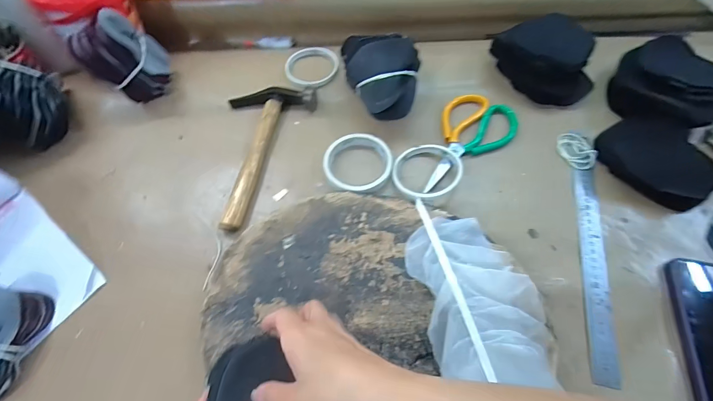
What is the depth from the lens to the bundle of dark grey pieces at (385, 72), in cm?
47.6
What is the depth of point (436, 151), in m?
0.422
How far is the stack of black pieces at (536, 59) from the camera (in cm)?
48.6
